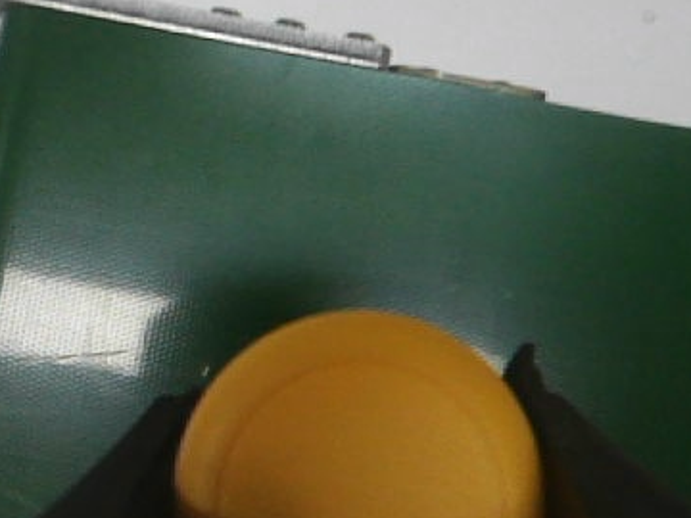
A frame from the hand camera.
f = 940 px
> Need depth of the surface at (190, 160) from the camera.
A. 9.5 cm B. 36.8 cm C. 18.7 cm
C
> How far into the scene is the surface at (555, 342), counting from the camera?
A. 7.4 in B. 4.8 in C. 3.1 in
A
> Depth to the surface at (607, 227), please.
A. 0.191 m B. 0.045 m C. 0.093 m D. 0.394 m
A
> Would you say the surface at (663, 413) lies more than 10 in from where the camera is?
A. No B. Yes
A
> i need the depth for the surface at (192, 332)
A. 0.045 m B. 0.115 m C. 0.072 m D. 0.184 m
D
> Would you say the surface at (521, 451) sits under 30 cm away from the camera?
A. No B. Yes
B
